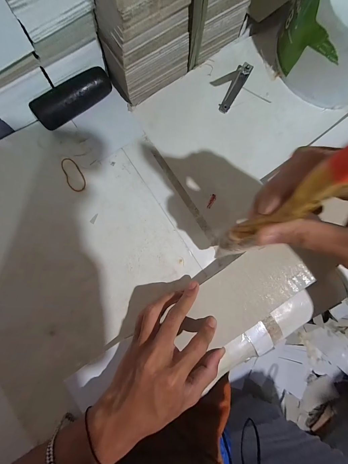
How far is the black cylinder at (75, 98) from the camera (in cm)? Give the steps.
Endpoints: (37, 119), (108, 76)
Physical size ≈ 11.2 cm
Size in pixels = sqrt((108 - 37)^2 + (119 - 76)^2) = 83 px
Focal length ≈ 200 px
Depth = focal length * physical size / size in pixels = 200 * 11.2 / 83 = 27.0 cm
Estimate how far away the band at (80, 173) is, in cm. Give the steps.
Endpoints: (66, 157), (80, 192)
Physical size ≈ 5.1 cm
Size in pixels = sqrt((80 - 66)^2 + (192 - 157)^2) = 38 px
Depth = focal length * physical size / size in pixels = 200 * 5.1 / 38 = 26.8 cm
